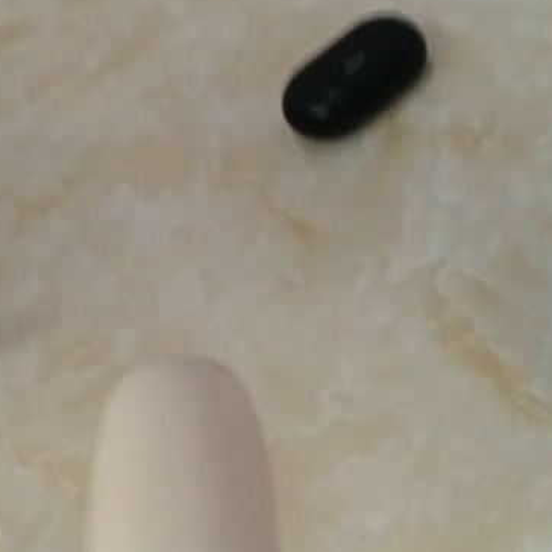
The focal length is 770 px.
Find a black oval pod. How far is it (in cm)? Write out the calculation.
Position in the image: (363, 72)
Endpoints: (292, 127), (418, 30)
Size in pixels = sqrt((418 - 292)^2 + (127 - 30)^2) = 159 px
Physical size: about 6.6 cm
Depth = focal length * physical size / size in pixels = 770 * 6.6 / 159 = 32.0 cm
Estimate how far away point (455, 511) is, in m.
0.21
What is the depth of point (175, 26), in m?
0.43
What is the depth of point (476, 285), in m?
0.25
